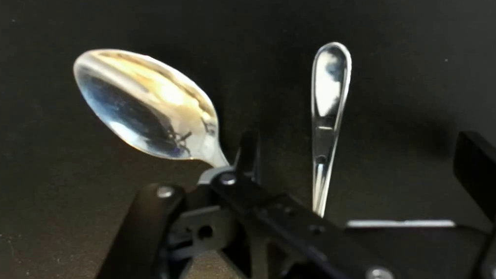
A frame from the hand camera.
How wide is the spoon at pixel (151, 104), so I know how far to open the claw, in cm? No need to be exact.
around 4 cm

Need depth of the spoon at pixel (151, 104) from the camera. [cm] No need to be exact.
around 14 cm

